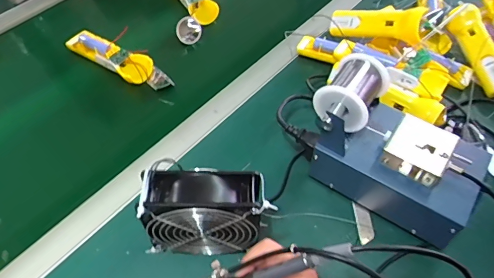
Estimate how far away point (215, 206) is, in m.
0.398
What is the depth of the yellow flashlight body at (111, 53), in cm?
65.5
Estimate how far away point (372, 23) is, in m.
0.608
